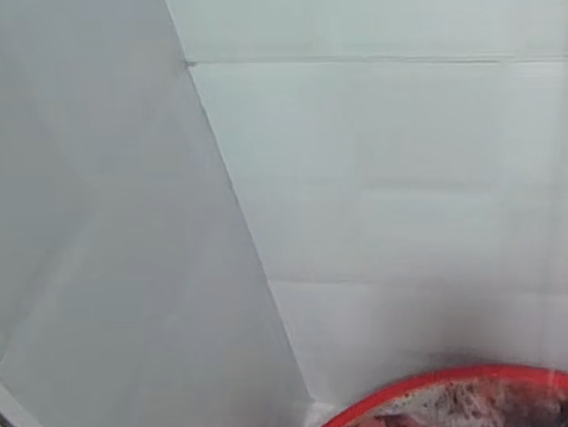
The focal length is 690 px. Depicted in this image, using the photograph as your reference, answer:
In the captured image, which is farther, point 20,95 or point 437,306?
point 437,306

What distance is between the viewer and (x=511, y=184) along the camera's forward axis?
2.140 feet

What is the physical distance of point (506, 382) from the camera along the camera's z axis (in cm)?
79.0

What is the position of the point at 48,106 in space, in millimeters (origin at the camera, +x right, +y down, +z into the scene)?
(-152, -68, 500)

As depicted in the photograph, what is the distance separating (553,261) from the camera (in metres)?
0.73

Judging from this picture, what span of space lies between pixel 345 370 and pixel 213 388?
12.03 inches

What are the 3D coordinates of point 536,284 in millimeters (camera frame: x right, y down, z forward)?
(289, 81, 755)

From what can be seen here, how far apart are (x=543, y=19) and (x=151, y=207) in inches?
14.29

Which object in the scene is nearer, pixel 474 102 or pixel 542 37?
pixel 542 37

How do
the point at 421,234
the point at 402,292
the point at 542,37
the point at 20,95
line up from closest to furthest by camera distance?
the point at 20,95 → the point at 542,37 → the point at 421,234 → the point at 402,292

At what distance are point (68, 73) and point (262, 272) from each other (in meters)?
0.39

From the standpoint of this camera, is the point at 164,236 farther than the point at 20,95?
Yes

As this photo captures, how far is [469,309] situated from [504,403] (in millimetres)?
118

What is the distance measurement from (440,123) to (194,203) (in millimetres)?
246

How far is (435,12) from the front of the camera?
583mm

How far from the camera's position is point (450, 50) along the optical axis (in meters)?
0.60

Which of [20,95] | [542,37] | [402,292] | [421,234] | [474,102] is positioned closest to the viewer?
[20,95]

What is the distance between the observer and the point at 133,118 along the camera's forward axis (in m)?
0.60

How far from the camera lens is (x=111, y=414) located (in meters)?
0.56

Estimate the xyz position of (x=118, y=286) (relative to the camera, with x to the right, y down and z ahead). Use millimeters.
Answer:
(-128, 59, 572)

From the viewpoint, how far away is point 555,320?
0.80m

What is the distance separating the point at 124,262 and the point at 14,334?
13.0cm

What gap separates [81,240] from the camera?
53.2 cm
